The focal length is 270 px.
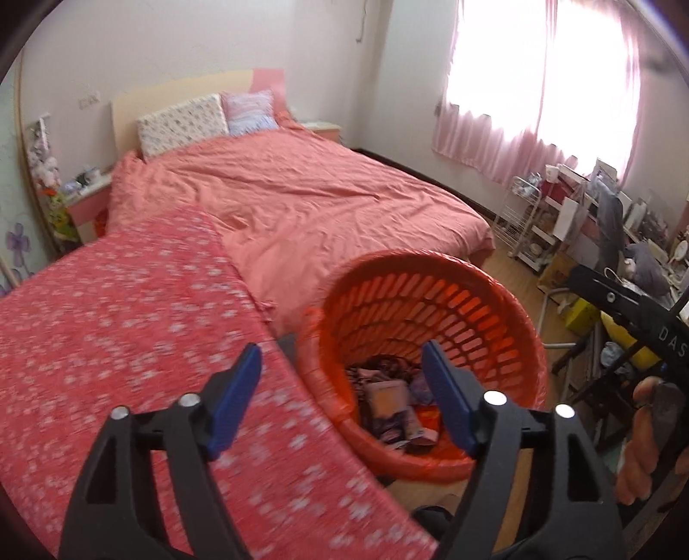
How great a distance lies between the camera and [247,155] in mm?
1318

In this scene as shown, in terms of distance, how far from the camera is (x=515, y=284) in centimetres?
142.8

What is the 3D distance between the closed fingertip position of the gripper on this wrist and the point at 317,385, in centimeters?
8.0

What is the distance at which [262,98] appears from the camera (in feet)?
5.55

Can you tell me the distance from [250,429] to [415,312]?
0.30 meters

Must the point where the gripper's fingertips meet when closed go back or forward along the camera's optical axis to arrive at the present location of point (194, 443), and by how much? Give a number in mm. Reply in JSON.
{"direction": "back", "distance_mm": 82}

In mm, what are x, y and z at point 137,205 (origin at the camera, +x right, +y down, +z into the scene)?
(-893, -334, 859)

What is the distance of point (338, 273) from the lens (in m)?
0.29

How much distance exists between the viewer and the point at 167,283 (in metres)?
0.24

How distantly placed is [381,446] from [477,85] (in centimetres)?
247.2

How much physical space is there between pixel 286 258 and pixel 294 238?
90 millimetres

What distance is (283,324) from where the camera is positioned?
54.1 cm

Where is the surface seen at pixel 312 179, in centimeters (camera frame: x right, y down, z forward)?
(-13.3, -44.9, 109.6)

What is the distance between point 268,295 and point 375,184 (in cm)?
75.2

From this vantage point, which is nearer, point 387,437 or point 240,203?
point 387,437

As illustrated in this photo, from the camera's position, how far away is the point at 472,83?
155.0 centimetres

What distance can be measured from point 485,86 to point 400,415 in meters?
2.37

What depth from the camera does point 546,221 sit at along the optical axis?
4.607 ft

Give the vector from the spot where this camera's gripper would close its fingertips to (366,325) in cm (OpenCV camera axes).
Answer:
(3.6, 2.9, 26.1)

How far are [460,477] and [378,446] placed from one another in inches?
2.94

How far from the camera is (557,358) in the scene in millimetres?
1009

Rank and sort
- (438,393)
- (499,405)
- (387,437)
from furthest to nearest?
(387,437)
(438,393)
(499,405)

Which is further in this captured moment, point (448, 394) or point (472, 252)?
point (472, 252)

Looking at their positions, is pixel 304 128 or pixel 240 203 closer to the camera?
pixel 240 203

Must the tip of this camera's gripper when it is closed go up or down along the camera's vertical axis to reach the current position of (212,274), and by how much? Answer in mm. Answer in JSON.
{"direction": "up", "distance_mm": 43}

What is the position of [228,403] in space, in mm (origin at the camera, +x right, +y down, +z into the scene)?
(-35, 37, 70)

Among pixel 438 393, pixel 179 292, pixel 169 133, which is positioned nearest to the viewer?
pixel 438 393
